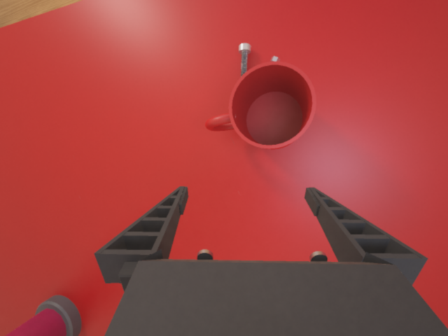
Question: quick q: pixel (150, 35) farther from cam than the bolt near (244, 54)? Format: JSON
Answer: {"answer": true}

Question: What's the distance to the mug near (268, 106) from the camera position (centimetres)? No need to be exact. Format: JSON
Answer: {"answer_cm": 27}

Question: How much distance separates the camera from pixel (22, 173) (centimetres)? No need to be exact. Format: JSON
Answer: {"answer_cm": 40}

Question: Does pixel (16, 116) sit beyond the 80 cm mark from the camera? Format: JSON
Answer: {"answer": false}

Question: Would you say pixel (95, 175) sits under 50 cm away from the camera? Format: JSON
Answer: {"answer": true}

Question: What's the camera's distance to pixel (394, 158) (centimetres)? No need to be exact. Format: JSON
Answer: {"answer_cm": 24}

